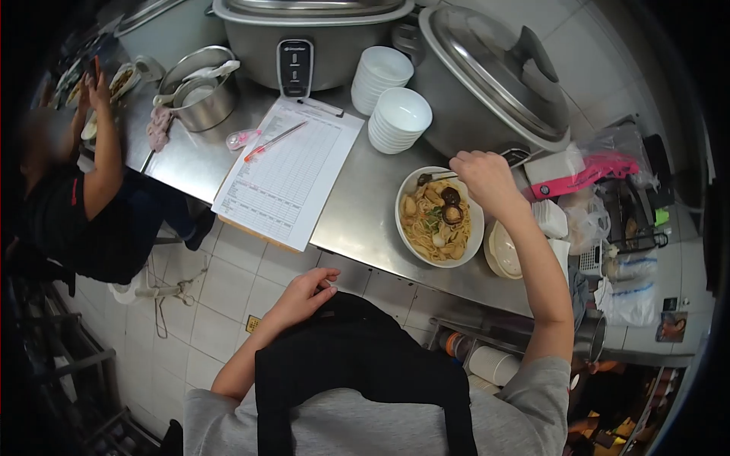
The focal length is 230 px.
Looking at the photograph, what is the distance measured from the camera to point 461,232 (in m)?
0.454

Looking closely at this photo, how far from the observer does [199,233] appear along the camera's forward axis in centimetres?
102.2

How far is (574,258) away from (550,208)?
35.3 centimetres

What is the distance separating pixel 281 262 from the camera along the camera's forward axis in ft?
3.899

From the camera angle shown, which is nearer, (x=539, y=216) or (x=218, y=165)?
(x=218, y=165)

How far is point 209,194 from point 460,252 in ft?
1.762

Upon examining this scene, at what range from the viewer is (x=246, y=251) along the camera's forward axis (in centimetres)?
114.1

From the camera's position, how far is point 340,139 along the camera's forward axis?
1.571 feet

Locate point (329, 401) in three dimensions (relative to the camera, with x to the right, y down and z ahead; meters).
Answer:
(-0.033, 0.153, 0.177)

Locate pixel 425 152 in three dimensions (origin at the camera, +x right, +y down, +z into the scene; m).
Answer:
(0.159, -0.225, 0.577)

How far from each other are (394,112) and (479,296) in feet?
1.541

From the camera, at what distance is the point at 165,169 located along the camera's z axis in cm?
37.9

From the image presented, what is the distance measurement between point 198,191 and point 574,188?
951 mm

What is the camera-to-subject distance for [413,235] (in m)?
0.468

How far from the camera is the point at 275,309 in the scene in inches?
13.07

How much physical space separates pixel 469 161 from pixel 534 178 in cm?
49.7

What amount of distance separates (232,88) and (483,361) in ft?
3.994

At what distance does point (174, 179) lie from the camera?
1.242ft

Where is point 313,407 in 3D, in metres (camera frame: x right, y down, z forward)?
(-0.049, 0.159, 0.172)
